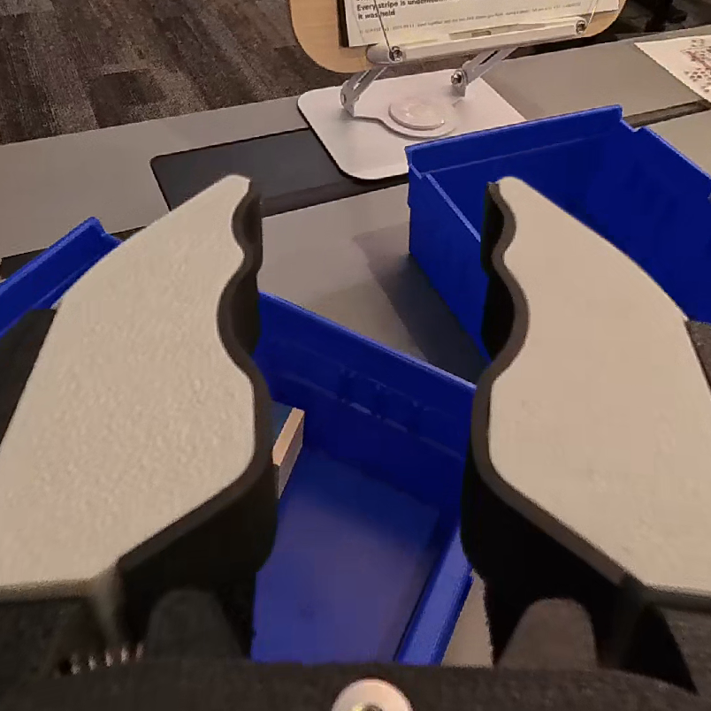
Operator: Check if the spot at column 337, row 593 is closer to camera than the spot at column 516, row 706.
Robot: No
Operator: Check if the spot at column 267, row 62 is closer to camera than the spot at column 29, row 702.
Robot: No
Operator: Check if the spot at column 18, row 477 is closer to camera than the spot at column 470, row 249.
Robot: Yes
